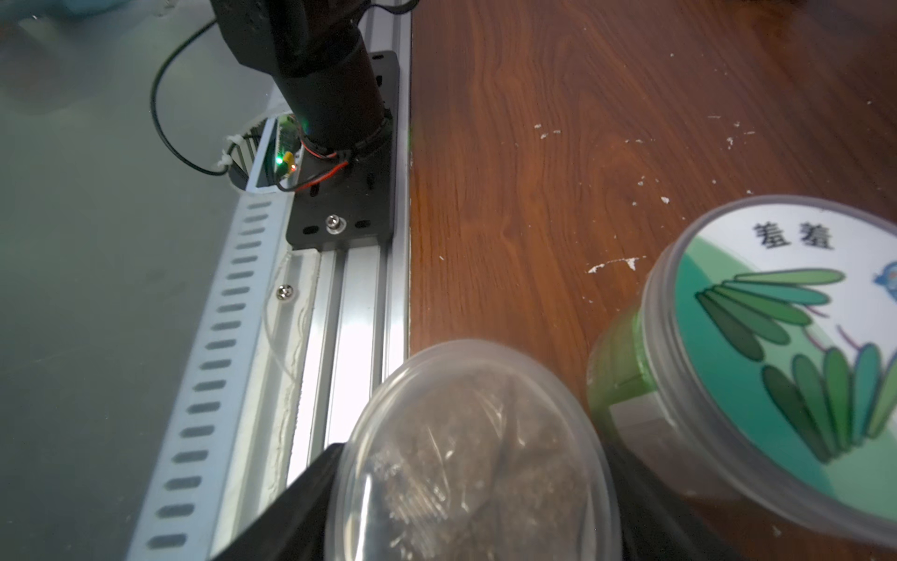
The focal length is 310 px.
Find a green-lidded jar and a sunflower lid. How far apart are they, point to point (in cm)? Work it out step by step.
Green-lidded jar: at (743, 372), depth ~ 8.0 cm
Sunflower lid: at (786, 287), depth ~ 8.8 cm
Gap across the image ~ 2.8 cm
Depth gap = 8.8 - 8.0 = 0.8 cm
Total distance = sqrt(gap across the image**2 + depth gap**2) = sqrt(2.8**2 + 0.8**2) = 2.9 cm
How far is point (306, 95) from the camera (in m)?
0.197
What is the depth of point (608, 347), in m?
0.134
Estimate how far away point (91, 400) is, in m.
0.177
